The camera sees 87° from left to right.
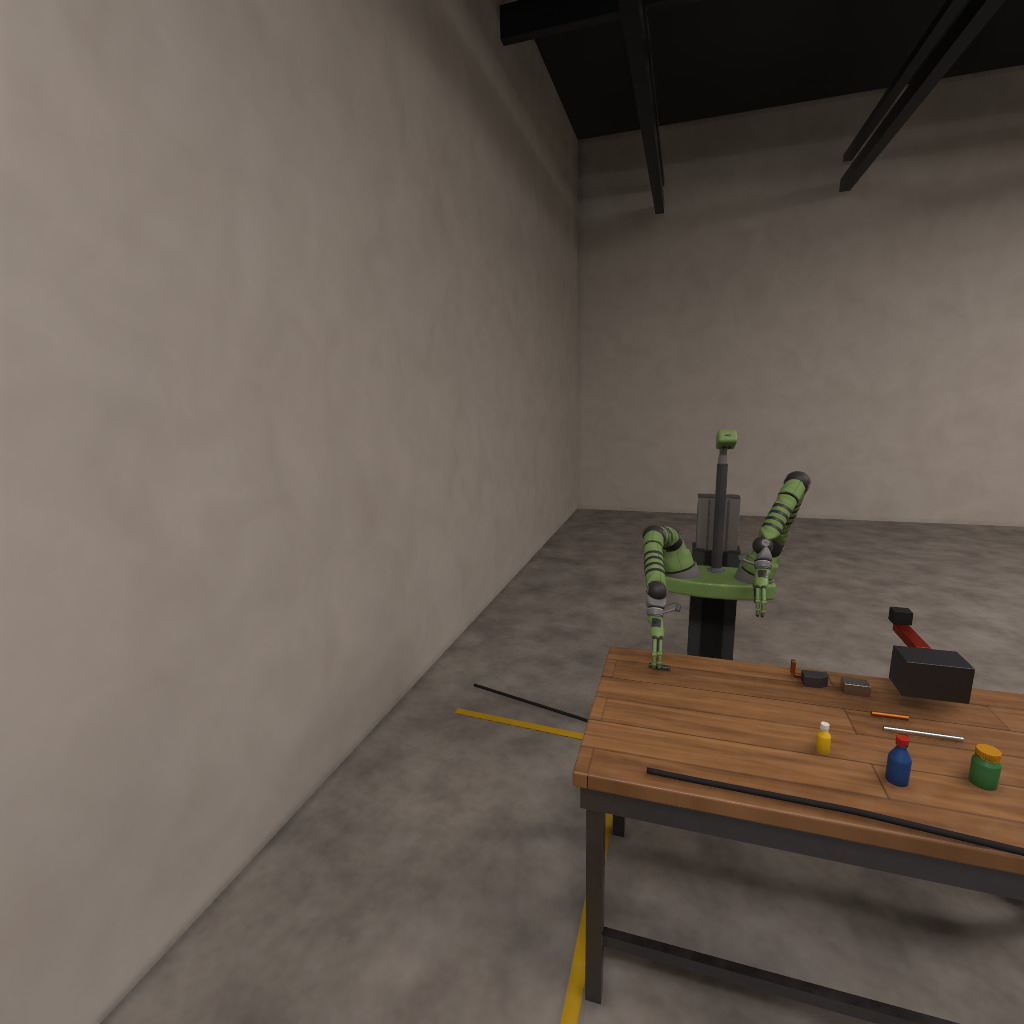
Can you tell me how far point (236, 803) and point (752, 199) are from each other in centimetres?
869.3

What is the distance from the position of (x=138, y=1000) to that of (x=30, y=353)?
79.77 inches

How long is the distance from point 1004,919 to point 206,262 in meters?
3.714

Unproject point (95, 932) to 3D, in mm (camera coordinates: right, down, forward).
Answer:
(-1280, 1292, 1645)

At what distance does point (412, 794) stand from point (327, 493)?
1.525m

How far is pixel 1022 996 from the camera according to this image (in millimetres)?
1681

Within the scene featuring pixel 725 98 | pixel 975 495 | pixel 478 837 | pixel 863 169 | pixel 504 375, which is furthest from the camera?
pixel 975 495

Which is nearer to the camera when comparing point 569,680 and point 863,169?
point 569,680

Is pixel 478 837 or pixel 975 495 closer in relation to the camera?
pixel 478 837

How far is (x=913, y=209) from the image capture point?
22.361ft

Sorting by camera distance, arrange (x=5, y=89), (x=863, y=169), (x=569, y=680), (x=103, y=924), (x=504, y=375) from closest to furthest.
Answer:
(x=5, y=89) < (x=103, y=924) < (x=569, y=680) < (x=504, y=375) < (x=863, y=169)

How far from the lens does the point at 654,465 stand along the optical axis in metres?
8.451

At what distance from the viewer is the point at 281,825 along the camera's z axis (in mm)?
2419

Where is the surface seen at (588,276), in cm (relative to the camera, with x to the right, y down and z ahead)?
(116.6, -358.9, 815.8)

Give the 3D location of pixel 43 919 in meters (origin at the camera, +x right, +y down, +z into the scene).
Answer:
(-1.318, 1.146, 1.506)

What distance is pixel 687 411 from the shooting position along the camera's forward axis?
320.30 inches

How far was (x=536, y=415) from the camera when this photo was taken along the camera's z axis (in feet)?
20.602

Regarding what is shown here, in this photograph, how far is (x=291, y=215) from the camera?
7.608 ft

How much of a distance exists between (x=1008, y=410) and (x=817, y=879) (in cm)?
766.5

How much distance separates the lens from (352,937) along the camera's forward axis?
75.50 inches

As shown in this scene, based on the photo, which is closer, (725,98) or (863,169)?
(863,169)

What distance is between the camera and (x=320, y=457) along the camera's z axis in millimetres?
2572

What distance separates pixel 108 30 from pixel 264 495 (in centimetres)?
150.8
